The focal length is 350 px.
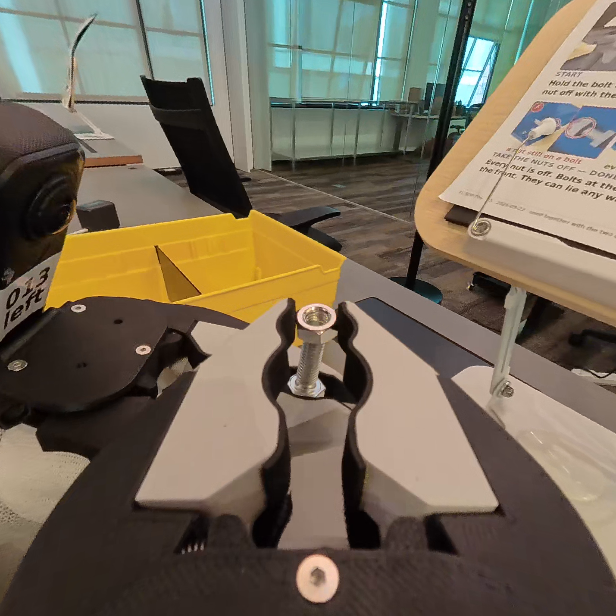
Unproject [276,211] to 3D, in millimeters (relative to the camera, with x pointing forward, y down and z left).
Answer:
(3528, -906, 294)

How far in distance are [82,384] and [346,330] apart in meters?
0.101

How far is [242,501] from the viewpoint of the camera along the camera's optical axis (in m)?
0.064

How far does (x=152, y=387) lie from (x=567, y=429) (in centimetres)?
34.2

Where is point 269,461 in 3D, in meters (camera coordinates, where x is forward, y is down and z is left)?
(0.068, 0.032, 0.008)

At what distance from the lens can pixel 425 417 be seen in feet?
0.257

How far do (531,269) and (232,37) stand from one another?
5534 mm

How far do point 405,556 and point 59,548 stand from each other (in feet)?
0.181

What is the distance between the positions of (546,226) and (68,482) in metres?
0.273

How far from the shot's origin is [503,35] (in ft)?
17.278

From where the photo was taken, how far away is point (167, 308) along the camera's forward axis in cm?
18.7

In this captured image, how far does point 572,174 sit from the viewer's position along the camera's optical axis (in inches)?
8.51

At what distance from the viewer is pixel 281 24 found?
4858 millimetres

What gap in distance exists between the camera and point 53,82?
402.4 cm

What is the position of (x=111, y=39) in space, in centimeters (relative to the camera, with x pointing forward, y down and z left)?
(417.1, -287.5, 212.8)

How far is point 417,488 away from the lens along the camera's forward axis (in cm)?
6.2

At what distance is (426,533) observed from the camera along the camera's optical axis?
2.25 inches
